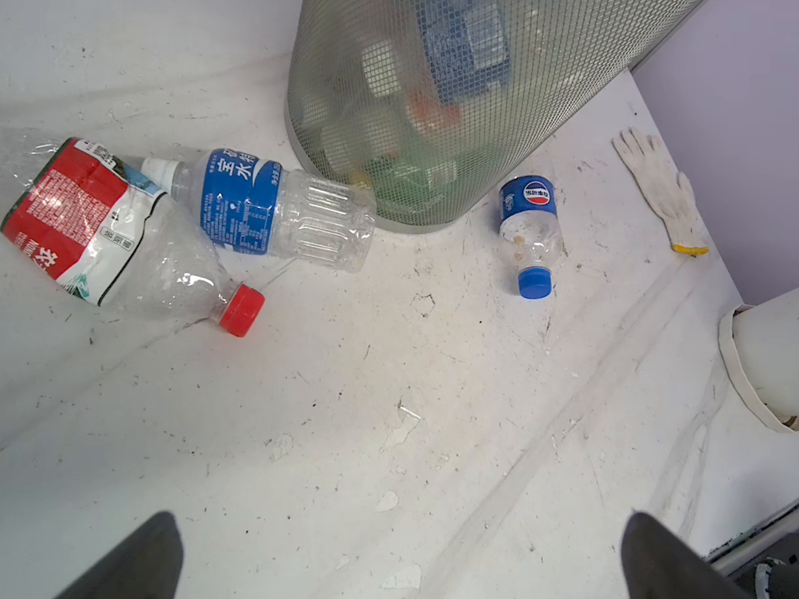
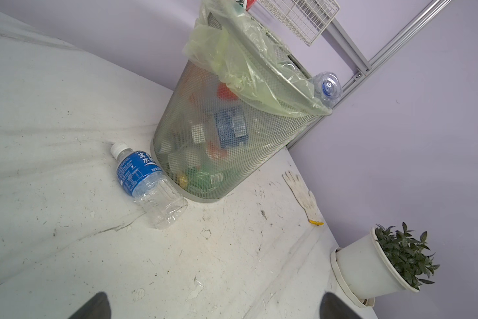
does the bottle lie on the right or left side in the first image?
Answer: right
